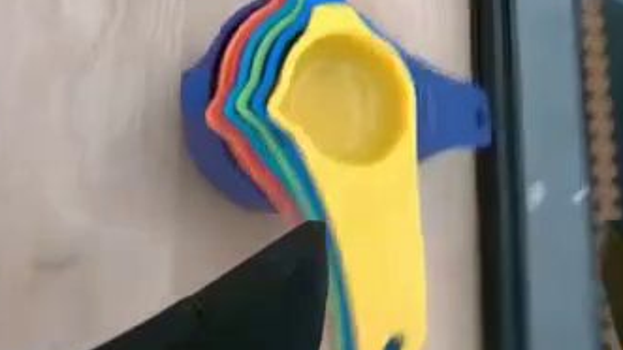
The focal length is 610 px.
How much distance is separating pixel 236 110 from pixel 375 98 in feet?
0.189

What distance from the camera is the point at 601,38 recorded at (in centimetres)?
164.6

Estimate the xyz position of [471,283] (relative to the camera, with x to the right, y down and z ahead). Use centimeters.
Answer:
(8.5, 5.7, 31.8)

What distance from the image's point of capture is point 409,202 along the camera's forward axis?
0.740 ft

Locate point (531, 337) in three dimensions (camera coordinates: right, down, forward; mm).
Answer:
(116, 86, 312)

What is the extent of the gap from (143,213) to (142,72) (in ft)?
0.185

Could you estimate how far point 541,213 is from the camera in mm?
328

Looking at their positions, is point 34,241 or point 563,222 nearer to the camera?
point 34,241

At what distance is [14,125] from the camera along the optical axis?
0.770 ft

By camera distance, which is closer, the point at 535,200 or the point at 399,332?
the point at 399,332

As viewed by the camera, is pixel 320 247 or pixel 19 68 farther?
pixel 19 68

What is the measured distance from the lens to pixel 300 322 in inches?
3.53

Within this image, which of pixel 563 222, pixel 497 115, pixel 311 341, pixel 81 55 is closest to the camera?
pixel 311 341

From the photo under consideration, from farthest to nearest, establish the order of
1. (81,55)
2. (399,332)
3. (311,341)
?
(81,55)
(399,332)
(311,341)

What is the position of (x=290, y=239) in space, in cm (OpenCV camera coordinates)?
(-0.3, 1.0, 9.9)

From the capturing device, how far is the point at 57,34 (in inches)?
9.58

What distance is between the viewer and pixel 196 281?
0.843ft

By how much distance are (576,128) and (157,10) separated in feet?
5.024

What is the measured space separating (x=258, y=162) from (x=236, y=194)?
0.045 meters

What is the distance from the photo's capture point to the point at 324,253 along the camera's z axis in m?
0.100

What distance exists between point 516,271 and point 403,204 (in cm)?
12.1

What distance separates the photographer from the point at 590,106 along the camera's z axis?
159.8 centimetres

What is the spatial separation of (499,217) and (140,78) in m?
0.186
